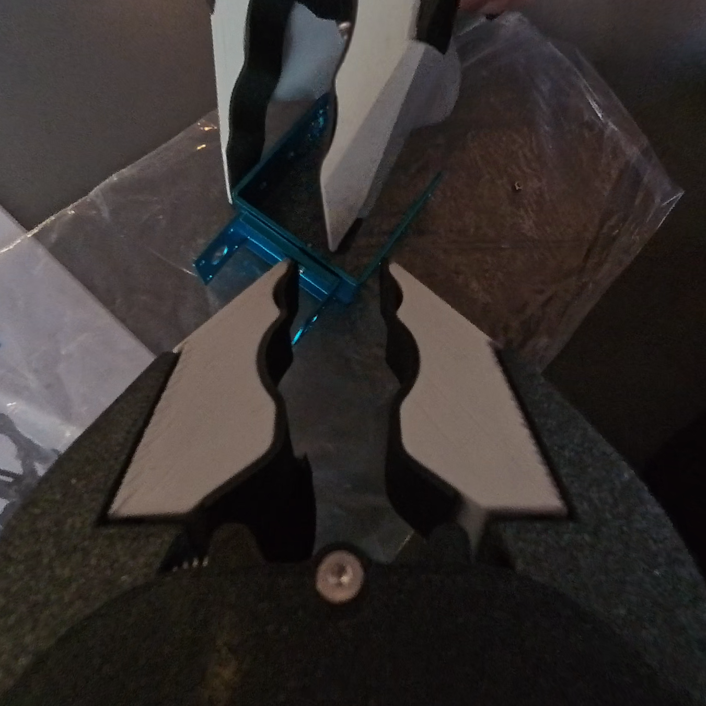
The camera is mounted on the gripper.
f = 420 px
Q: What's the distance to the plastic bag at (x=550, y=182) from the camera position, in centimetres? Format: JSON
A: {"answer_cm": 18.9}
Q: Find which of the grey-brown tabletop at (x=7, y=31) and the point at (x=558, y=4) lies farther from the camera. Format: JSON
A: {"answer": "point at (x=558, y=4)"}
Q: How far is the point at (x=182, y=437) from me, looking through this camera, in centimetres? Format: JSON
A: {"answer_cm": 7.5}
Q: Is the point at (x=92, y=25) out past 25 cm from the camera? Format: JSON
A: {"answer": false}
